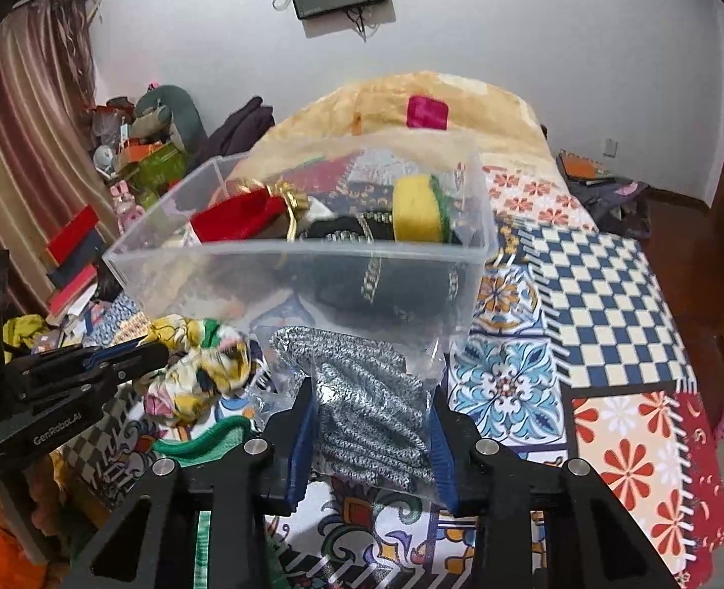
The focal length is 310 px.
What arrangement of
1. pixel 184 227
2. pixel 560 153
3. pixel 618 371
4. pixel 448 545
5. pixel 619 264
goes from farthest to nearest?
pixel 560 153 → pixel 184 227 → pixel 619 264 → pixel 618 371 → pixel 448 545

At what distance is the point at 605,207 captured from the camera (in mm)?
923

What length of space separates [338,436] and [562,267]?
0.200 metres

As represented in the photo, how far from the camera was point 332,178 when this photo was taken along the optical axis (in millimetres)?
274

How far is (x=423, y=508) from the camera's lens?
10.9 cm

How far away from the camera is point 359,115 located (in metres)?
0.589

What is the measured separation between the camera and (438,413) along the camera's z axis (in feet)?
0.303

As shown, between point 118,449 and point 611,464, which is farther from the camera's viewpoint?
point 118,449

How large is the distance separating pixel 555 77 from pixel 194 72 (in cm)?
181.0

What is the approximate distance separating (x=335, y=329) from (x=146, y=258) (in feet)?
0.419

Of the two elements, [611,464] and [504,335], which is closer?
[611,464]

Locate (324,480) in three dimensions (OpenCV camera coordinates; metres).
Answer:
(-0.018, 0.086, 0.126)

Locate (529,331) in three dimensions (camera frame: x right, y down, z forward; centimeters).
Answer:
(10.1, 2.1, 16.9)

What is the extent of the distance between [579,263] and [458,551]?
0.216 metres

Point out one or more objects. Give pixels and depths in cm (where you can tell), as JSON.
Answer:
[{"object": "clear plastic bin", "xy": [139, 265]}, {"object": "yellow floral cloth", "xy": [200, 372], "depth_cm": 15.7}, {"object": "red pouch", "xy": [235, 220], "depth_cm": 22.2}, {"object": "yellow sponge", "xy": [419, 209], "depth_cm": 16.0}, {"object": "green knit cloth", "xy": [200, 448], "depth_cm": 12.4}, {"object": "clear bag", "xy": [367, 407]}]

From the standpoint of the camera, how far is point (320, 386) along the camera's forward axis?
0.383 feet

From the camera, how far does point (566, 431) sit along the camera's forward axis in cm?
12.2

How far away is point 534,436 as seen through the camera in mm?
124
